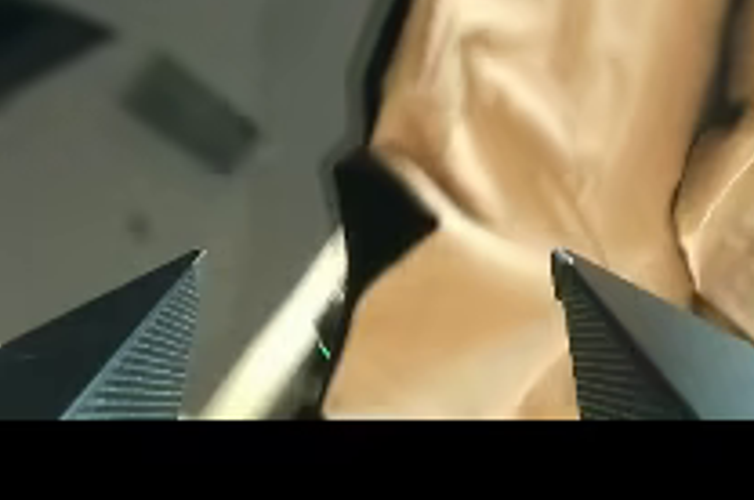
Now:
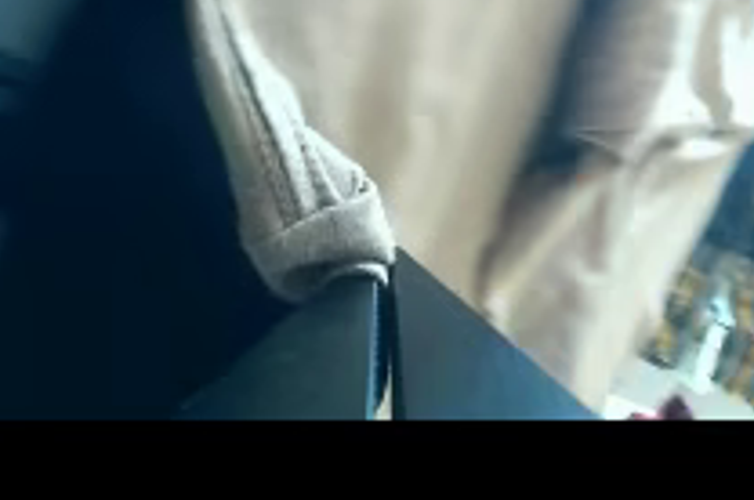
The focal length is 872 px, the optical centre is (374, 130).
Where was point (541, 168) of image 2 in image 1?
[713, 126]
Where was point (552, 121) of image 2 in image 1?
[719, 86]
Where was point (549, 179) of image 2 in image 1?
[719, 134]
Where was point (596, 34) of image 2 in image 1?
[750, 12]
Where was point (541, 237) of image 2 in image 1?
[716, 182]
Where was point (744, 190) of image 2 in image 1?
out of view
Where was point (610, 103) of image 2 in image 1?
out of view
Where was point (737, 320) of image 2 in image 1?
out of view
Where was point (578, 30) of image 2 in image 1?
[735, 10]
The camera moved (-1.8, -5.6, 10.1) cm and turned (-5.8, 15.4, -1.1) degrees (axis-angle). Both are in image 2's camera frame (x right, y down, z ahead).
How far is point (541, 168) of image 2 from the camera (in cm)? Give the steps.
Same point in image 1: (713, 126)
Lens distortion: small
Without the rotation = (713, 126) rotated by (5.8, -15.4, 1.1) degrees = (465, 44)
Shift in y = 44 − 168 = -124 px
Pixels from centre = 44 − 130 = -86 px
Depth = (focal length × move down − pixels from centre × move ahead) ÷ shift = (872 × (-5.6) − (-86) × 10.1) ÷ (-124) = (-4883.2 − (-868.6)) ÷ (-124) = -4014.6 ÷ (-124) = 32.4 cm
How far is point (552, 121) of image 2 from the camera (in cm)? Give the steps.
Same point in image 1: (719, 86)
Lens distortion: small
Without the rotation = (719, 86) rotated by (5.8, -15.4, 1.1) degrees = (472, 6)
Shift in y = 6 − 121 = -115 px
Pixels from centre = 6 − 130 = -124 px
Depth = (focal length × move down − pixels from centre × move ahead) ÷ shift = (872 × (-5.6) − (-124) × 10.1) ÷ (-115) = (-4883.2 − (-1252.4)) ÷ (-115) = -3630.8 ÷ (-115) = 31.6 cm
